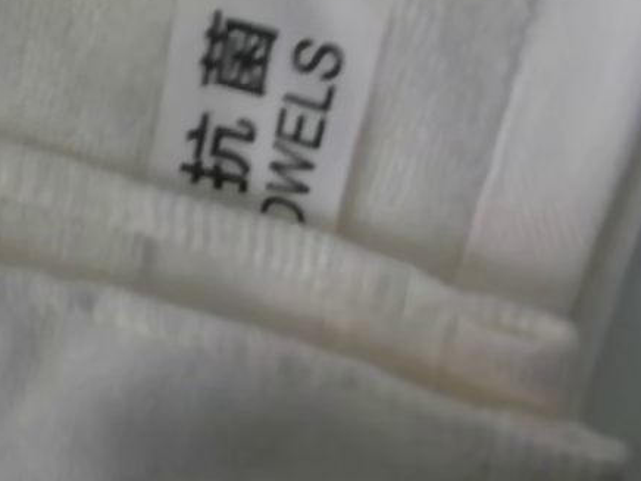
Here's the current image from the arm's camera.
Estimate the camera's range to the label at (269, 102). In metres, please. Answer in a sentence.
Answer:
By my estimate, the label at (269, 102) is 0.128m from the camera.
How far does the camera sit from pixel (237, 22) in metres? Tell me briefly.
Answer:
Pixel (237, 22) is at a depth of 0.126m.
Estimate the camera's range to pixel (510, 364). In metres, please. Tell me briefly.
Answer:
The camera sees pixel (510, 364) at a depth of 0.124m.
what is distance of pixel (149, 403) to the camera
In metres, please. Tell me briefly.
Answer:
Pixel (149, 403) has a depth from the camera of 0.138m.
